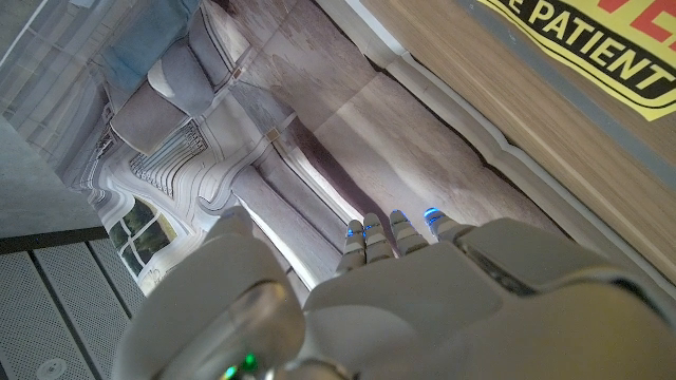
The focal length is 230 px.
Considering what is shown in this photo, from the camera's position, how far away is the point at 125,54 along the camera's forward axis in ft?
2.10

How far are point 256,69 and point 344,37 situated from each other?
0.20m

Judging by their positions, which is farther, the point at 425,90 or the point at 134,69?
the point at 134,69

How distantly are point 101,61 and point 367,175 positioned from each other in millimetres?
865

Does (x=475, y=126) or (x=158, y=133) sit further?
(x=158, y=133)

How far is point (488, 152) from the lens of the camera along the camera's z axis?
1.155 ft

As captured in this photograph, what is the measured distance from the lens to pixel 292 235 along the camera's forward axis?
45.9 cm

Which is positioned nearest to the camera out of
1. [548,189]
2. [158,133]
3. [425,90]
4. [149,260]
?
[548,189]

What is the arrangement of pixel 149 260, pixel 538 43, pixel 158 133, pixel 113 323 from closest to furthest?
1. pixel 538 43
2. pixel 158 133
3. pixel 149 260
4. pixel 113 323

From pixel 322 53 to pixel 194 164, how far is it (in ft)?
1.10

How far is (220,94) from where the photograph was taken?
0.52m

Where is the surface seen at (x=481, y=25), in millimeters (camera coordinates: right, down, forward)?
(148, -169, 244)

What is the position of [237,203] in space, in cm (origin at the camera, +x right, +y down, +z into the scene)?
(-20.9, 0.3, 47.9)

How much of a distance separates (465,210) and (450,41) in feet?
0.69

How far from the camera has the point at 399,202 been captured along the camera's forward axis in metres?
0.37

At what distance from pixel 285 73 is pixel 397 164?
30.2 centimetres

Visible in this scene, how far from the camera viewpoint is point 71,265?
3.624ft

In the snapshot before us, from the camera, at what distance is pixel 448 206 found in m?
0.34

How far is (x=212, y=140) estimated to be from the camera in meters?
0.50

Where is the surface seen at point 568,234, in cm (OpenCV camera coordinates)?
(30.5, 4.0, 31.1)

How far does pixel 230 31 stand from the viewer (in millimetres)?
493

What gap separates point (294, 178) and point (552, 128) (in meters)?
0.36

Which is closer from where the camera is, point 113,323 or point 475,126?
point 475,126
